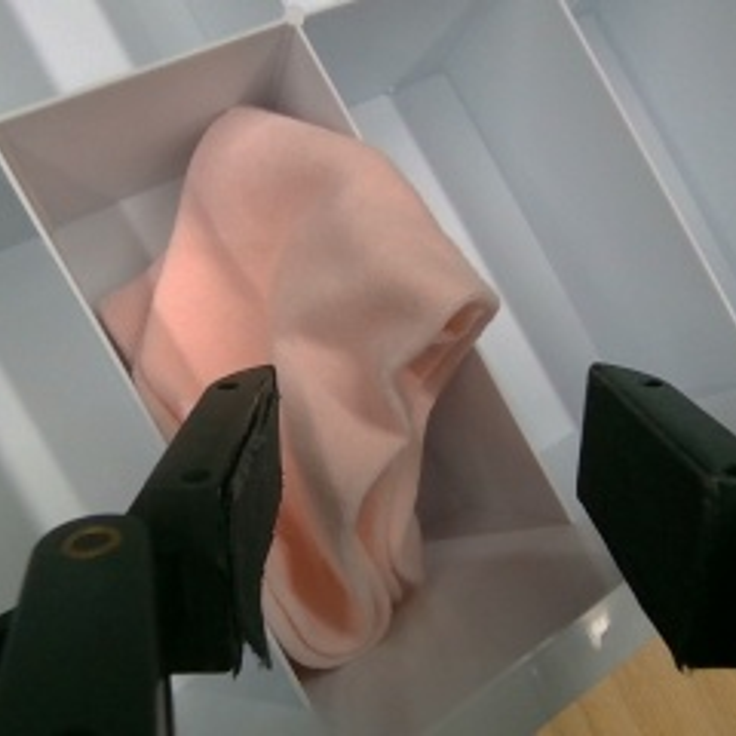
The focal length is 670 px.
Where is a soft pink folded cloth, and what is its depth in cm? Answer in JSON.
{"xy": [320, 323], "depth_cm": 11.7}
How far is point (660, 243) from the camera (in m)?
0.16
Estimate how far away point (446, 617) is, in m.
0.12
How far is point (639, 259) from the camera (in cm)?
16.5
